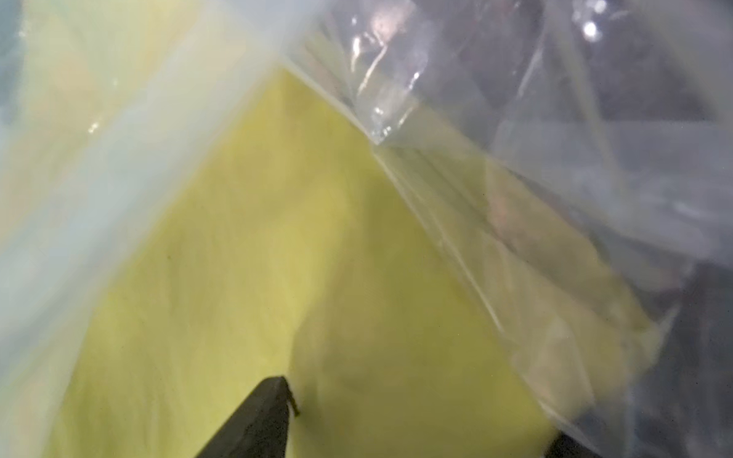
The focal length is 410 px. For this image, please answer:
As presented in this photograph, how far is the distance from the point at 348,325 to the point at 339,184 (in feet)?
0.10

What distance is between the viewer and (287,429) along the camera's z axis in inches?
4.13

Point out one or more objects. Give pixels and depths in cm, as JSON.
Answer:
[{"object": "yellow trousers", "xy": [279, 261], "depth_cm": 10.9}]

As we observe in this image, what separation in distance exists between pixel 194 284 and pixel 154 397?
3.3 cm

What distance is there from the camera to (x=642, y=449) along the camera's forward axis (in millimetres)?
80

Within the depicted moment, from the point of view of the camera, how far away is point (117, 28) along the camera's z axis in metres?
0.11

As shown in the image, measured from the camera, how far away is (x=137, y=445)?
0.14 metres

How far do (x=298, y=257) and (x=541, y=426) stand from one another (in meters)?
0.06

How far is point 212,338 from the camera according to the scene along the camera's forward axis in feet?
0.40

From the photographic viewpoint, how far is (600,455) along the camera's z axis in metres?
0.07

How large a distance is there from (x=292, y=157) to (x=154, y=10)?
0.05 metres

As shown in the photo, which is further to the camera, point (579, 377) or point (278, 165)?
point (278, 165)

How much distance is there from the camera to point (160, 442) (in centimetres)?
13.1

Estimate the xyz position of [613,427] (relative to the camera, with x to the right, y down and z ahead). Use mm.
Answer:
(47, 34, 78)

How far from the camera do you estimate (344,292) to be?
0.10 m

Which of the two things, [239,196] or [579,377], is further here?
[239,196]

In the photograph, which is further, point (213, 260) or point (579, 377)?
point (213, 260)

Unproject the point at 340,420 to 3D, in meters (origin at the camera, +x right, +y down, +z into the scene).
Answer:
(-0.005, 0.039, 0.100)
